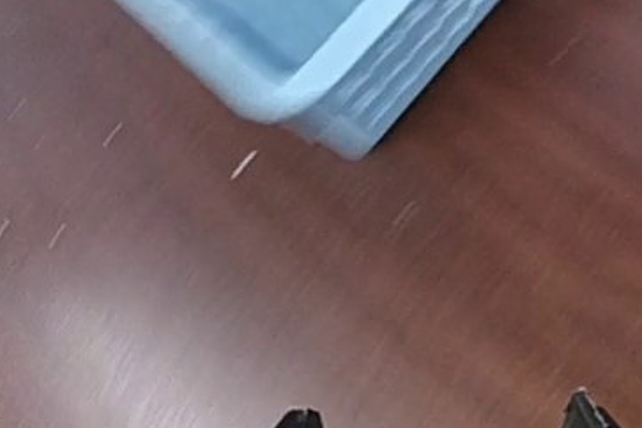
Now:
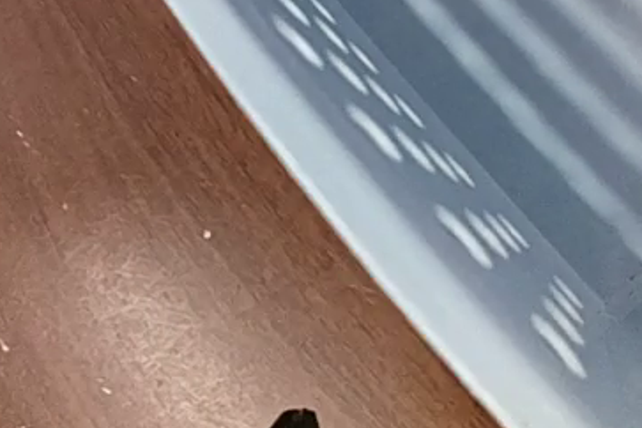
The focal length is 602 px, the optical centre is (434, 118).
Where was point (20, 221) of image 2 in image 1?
[16, 156]
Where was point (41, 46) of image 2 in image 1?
[31, 62]
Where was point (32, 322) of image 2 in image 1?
[19, 210]
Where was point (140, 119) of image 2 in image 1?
[82, 87]
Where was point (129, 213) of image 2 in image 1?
[75, 134]
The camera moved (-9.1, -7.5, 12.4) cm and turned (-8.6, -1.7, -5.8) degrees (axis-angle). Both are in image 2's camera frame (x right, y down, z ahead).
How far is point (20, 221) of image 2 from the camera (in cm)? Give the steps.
Match in image 1: (16, 156)
Lens distortion: too large to triangulate
Estimated depth ≈ 15.4 cm
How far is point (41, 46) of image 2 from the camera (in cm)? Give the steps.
Match in image 1: (31, 62)
Lens distortion: too large to triangulate
Estimated depth ≈ 16.6 cm
